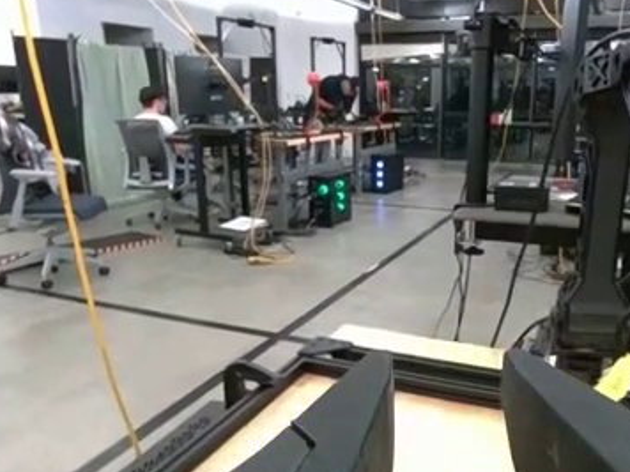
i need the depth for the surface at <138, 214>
Roughly 5.495 m from the viewpoint.
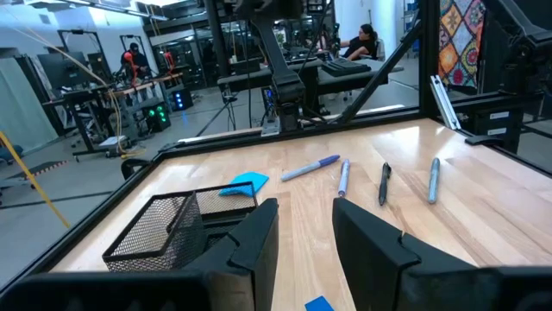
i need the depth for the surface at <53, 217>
Roughly 2.472 m from the viewpoint.
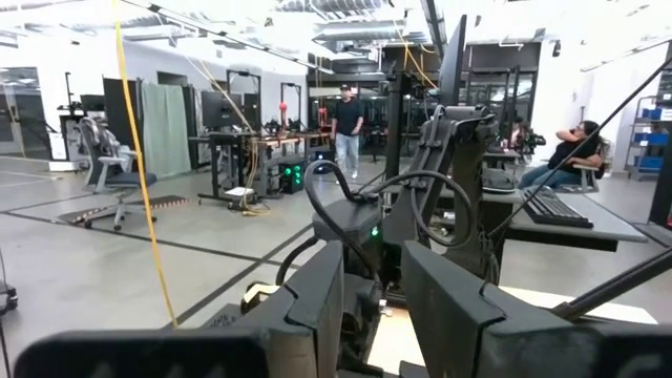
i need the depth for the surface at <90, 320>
Roughly 2.028 m from the viewpoint.
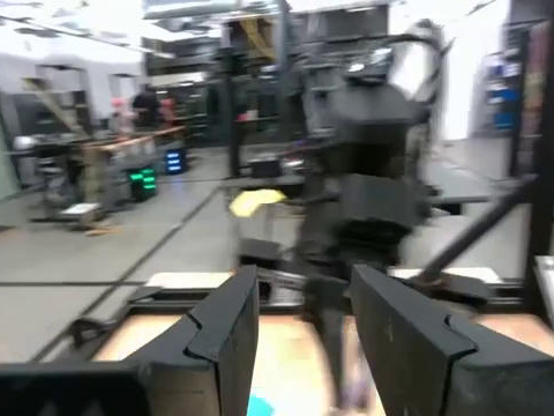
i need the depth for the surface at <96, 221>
Roughly 4.130 m from the viewpoint.
